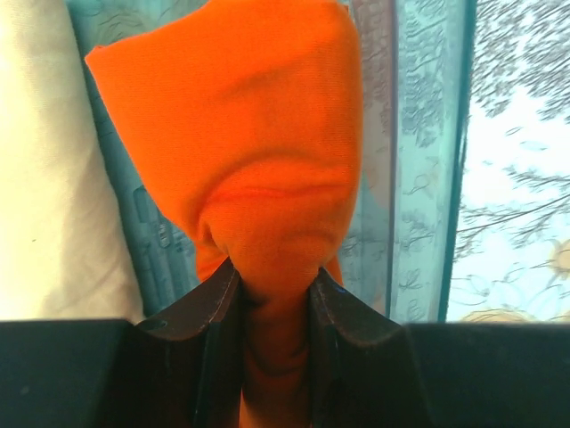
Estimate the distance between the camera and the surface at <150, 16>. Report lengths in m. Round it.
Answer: about 0.15 metres
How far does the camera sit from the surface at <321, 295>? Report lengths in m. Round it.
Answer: about 0.10 metres
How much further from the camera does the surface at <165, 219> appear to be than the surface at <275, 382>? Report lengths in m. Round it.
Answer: about 0.07 metres
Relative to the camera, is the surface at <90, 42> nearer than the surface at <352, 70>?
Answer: no
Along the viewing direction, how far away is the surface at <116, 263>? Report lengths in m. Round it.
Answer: about 0.20 metres
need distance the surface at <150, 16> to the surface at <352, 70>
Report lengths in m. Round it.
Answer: about 0.10 metres
